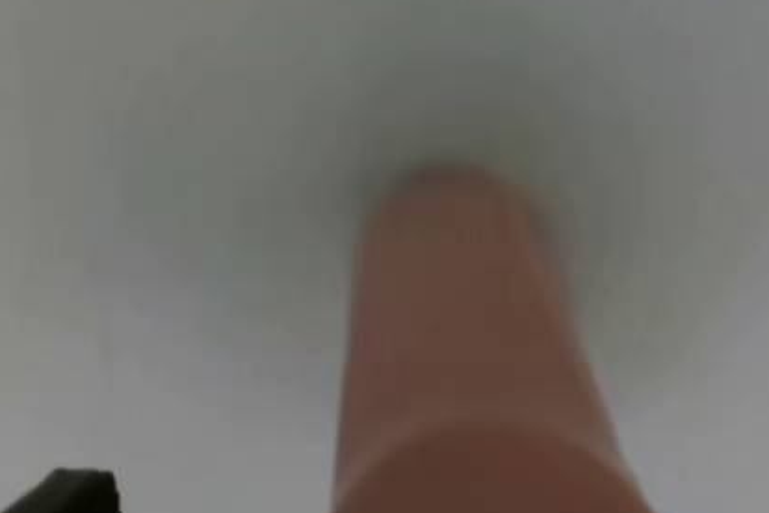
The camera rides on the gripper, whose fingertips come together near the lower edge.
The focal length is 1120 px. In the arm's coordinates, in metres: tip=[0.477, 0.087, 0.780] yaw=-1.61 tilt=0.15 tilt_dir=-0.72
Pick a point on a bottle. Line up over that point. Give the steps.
Bottle: at (489, 454)
Where the gripper would land: (441, 328)
Error right in the image: about -0.003 m
Error up in the image: about 0.021 m, ignoring height (the point only appears below the landing spot because of the viewpoint)
Image right, in the arm's axes = (cos(yaw), sin(yaw)) = (cos(-1.61), sin(-1.61)) = (-0.039, -0.999)
Image up, in the arm's axes = (-sin(yaw), cos(yaw)) = (0.999, -0.039)
Move = error right * image right + error up * image up = -0.003 * (-0.039, -0.999) + 0.021 * (0.999, -0.039) = (0.021, 0.002) m
Goal = tip + move = (0.477, 0.087) + (0.021, 0.002) = (0.498, 0.089) m
Distance to move = sqrt(0.021^2 + 0.002^2) = 0.021 m
Lined up to begin with (within 0.02 m)? 0.021 >= 0.02, so no
